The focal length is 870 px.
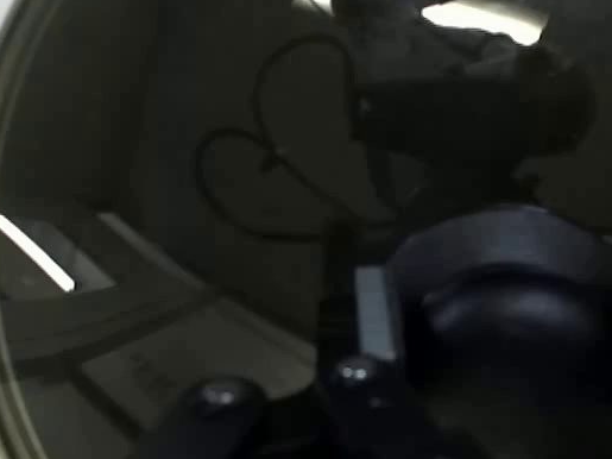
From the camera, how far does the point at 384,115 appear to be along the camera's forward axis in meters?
0.21

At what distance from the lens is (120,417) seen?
0.734 feet

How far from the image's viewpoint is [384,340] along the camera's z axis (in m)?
0.14

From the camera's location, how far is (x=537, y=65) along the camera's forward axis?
7.97 inches

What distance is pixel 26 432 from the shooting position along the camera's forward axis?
0.735 feet

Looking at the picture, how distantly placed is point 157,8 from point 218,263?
0.06 m

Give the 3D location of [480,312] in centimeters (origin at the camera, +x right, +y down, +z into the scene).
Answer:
(3.1, 1.5, 15.4)

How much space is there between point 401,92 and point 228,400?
4.41 inches

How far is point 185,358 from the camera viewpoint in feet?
0.73

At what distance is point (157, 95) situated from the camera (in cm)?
21.4

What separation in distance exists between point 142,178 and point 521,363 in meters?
0.11

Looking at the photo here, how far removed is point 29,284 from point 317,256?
72 millimetres

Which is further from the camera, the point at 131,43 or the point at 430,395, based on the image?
the point at 131,43

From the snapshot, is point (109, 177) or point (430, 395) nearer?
point (430, 395)

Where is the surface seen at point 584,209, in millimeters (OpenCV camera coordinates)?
(67, -5, 207)

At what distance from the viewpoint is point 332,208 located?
0.21 meters
